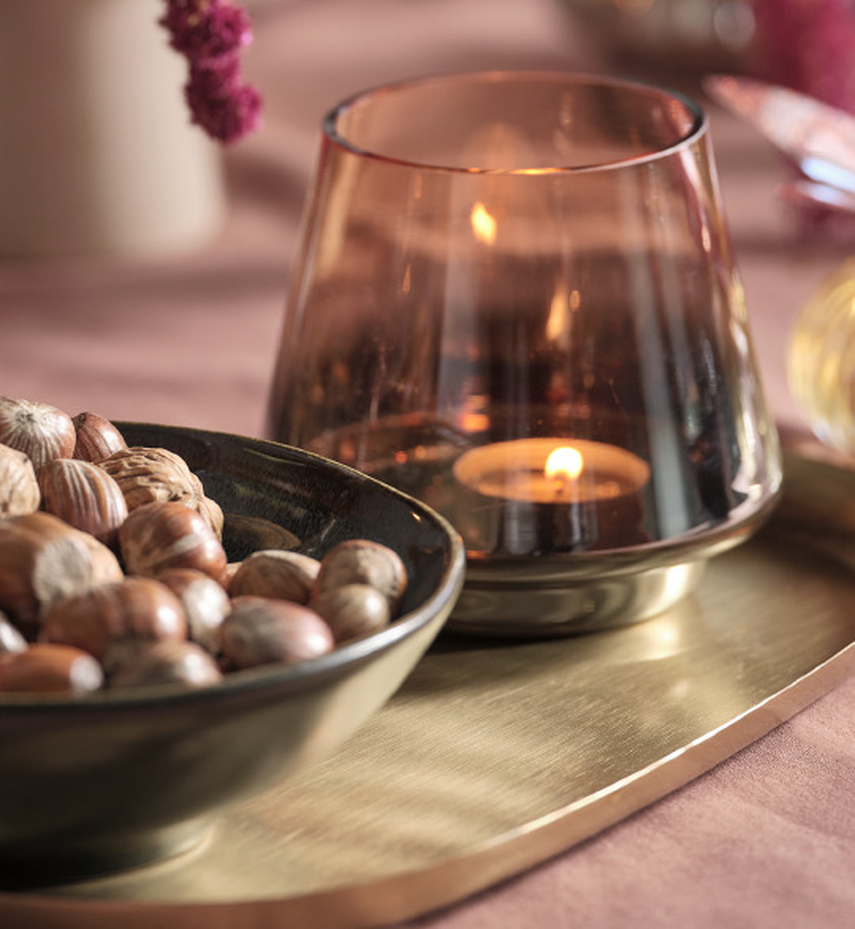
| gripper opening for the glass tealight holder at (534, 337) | 9.7 cm |
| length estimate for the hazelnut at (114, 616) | 2.3 cm |
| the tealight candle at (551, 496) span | 3.5 cm |
